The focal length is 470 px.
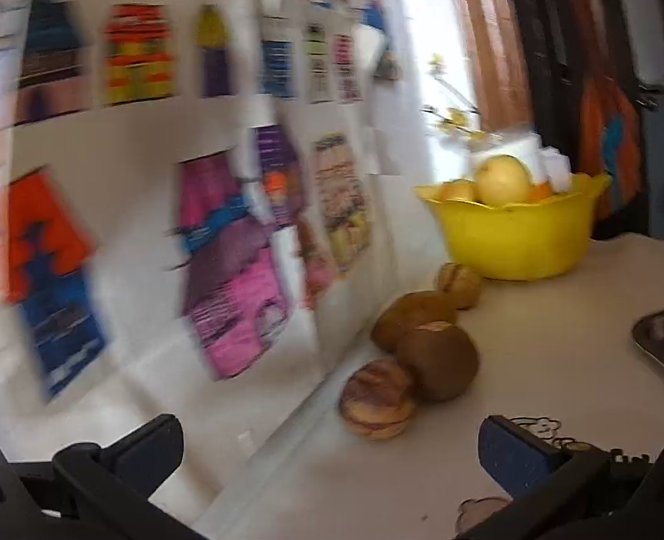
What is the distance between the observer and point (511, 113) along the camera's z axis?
1.832 feet

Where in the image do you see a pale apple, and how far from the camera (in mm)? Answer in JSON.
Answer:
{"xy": [501, 180], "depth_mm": 403}

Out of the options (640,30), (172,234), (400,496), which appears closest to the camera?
(172,234)

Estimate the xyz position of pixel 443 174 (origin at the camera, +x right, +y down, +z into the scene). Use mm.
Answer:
(147, -127, 593)

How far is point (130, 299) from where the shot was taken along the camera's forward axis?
184 millimetres

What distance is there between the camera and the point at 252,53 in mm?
251

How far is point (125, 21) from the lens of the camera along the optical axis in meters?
0.167

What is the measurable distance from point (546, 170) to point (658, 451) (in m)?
0.337

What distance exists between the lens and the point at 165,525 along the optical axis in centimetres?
6.4

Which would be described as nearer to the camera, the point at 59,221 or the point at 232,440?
the point at 59,221

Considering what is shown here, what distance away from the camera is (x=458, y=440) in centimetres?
26.7

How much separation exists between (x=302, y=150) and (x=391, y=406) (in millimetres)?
177

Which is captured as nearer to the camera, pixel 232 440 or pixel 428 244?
pixel 232 440

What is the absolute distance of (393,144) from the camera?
482mm

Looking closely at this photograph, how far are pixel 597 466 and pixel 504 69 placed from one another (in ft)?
1.908

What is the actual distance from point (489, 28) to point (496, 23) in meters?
0.012

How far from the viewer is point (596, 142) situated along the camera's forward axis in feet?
2.959

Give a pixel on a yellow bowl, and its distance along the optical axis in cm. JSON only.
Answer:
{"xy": [513, 242], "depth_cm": 43.8}

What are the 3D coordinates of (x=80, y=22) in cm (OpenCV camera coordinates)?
(-9.9, -10.1, 14.6)
